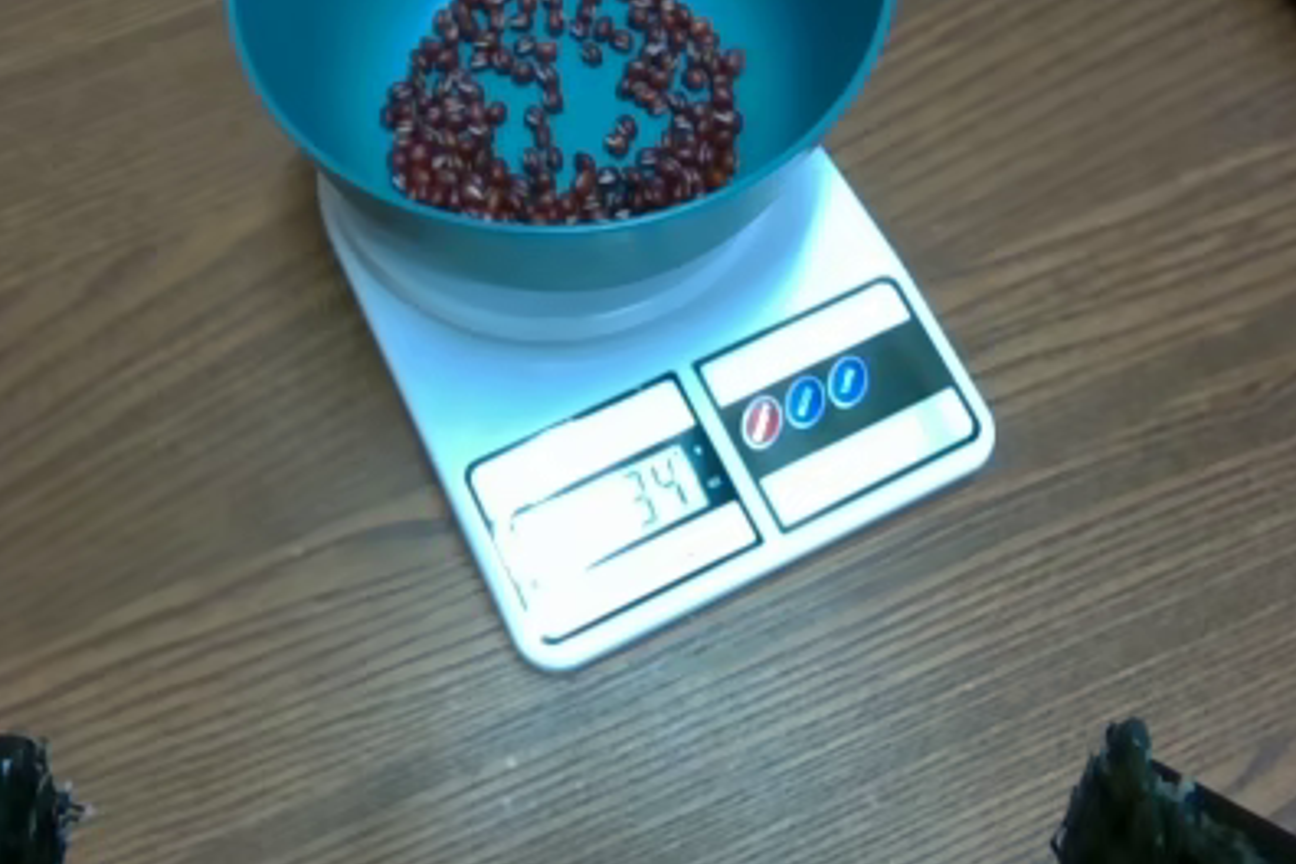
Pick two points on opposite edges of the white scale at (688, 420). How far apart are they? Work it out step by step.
Real span ≈ 14.9 cm
Opposite edges: (424, 436), (872, 225)
Apparent span = √((872 - 424)² + (436 - 225)²) = 495 px
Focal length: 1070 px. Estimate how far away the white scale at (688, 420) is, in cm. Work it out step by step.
Distance = focal length · real span / apparent span = 1070 · 14.9 / 495 = 32.2 cm
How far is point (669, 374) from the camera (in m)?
0.31
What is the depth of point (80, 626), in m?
0.31
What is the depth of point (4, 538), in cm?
31.7
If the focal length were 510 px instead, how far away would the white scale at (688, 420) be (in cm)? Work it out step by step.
Distance = focal length · real span / apparent span = 510 · 14.9 / 495 = 15.4 cm
